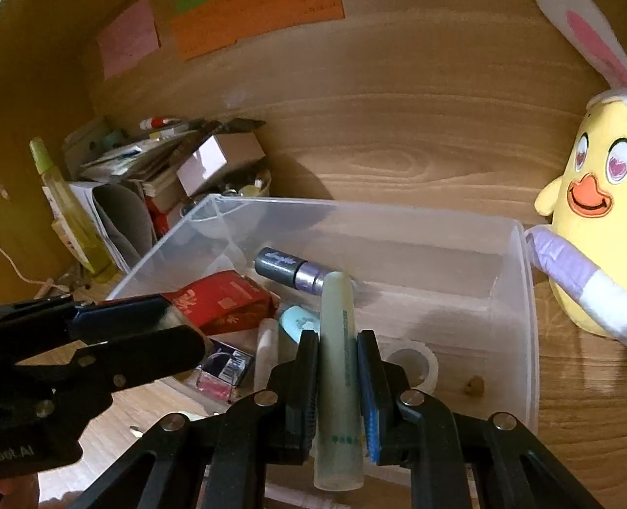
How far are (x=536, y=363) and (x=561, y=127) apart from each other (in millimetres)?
226

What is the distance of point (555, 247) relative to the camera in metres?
0.138

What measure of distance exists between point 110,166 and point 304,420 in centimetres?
33.0

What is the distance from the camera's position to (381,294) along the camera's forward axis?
0.238m

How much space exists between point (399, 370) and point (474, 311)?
14.6 cm

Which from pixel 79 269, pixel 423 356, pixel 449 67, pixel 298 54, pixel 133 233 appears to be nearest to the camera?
pixel 423 356

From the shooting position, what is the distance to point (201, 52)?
0.277m

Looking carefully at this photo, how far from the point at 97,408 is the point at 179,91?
375 mm

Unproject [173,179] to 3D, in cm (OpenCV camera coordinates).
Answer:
(-16.1, -8.6, 31.3)

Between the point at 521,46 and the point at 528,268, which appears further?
the point at 521,46

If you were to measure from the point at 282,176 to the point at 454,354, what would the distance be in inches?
10.59

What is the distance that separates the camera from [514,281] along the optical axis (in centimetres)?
14.7

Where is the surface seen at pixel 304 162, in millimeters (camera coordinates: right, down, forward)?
(-11, -103, 328)

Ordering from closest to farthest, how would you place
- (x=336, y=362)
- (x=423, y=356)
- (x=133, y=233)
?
(x=336, y=362) < (x=423, y=356) < (x=133, y=233)

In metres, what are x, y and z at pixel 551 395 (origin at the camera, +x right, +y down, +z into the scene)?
(0.155, 0.092, 0.135)

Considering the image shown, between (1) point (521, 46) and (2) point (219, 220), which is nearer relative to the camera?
(1) point (521, 46)

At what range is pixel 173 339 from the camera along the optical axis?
10.5 centimetres

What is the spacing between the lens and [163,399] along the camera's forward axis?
0.198m

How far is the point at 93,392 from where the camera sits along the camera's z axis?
0.237 feet

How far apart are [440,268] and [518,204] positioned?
0.437ft

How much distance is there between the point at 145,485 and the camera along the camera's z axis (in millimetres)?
47

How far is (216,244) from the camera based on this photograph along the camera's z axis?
27.7 centimetres

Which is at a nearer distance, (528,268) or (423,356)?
(528,268)
